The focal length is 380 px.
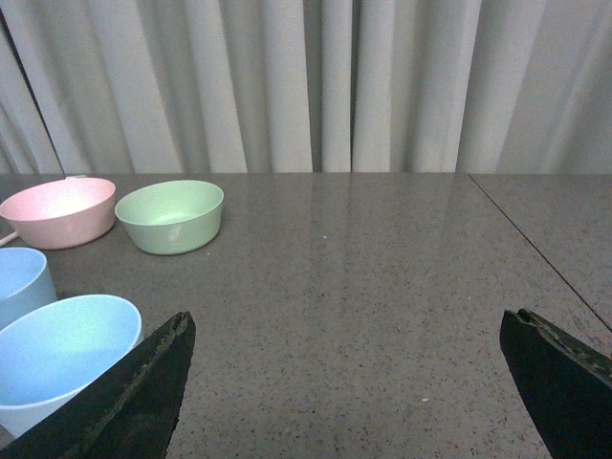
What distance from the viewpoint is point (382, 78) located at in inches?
21.73

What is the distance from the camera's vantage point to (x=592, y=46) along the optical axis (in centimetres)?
56.3

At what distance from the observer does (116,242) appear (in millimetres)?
436

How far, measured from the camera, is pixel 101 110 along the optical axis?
0.611m

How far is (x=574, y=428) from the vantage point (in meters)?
0.077

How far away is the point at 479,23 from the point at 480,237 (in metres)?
0.317

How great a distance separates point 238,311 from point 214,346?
0.141 feet

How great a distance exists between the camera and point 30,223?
39.8 cm

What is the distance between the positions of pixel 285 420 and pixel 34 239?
0.351 metres

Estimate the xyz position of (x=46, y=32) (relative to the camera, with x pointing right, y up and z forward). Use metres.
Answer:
(-0.376, 0.292, 0.546)

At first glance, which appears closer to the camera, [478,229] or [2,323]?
[2,323]

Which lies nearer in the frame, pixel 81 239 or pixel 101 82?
pixel 81 239

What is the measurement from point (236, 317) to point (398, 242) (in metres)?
0.207

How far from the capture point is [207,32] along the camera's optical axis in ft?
1.702

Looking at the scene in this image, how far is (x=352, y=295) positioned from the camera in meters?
0.351

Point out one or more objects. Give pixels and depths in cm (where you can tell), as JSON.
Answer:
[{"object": "white curtain", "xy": [325, 86], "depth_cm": 56.5}, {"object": "pink bowl", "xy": [57, 209]}]

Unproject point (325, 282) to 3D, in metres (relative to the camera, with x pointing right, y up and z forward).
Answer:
(0.018, -0.047, 0.370)

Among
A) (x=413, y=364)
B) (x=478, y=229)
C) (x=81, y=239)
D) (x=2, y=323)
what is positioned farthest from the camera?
(x=478, y=229)
